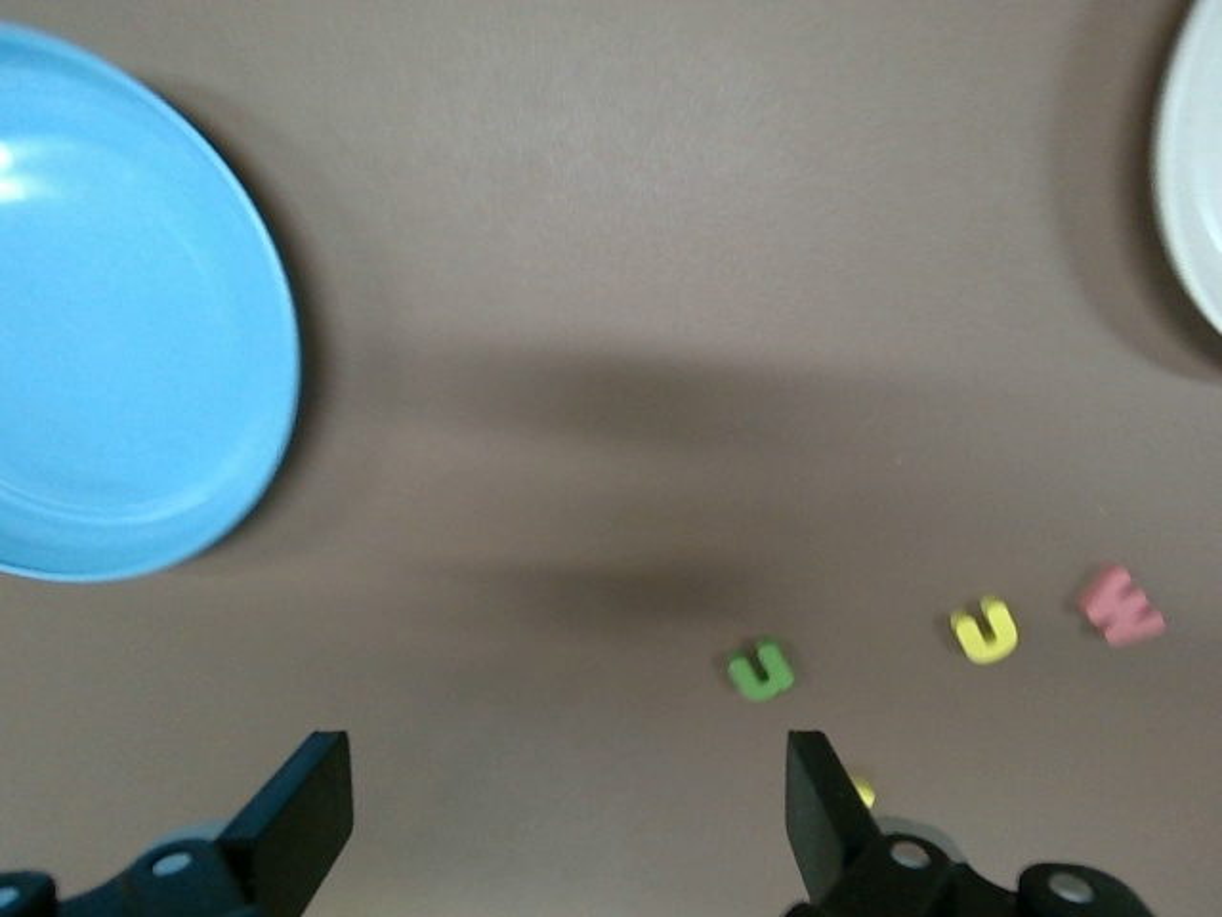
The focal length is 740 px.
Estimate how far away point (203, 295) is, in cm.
27.9
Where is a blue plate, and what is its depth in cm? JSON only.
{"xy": [115, 323], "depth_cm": 28.3}
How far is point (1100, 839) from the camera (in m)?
0.35
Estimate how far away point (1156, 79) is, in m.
0.27
